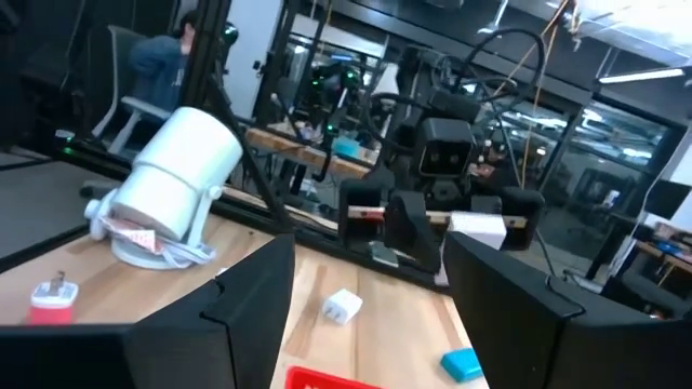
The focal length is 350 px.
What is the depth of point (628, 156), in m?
4.02
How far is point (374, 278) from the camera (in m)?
0.63
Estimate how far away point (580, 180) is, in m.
4.16
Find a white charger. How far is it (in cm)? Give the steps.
Pixel: (342, 306)
Opposite edges: (331, 318), (352, 293)
Apparent size = √((352 − 331)² + (318 − 293)²) = 33 px
Actual size ≈ 4.7 cm
Distance from the camera = focal length × actual size / apparent size = 350 × 4.7 / 33 = 49.8 cm
